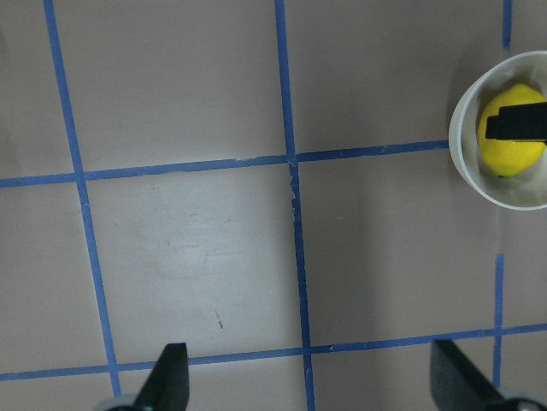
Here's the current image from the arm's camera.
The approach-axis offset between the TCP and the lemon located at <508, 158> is 25.5 centimeters.
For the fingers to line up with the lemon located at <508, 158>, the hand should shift 22.2 centimeters to the right.
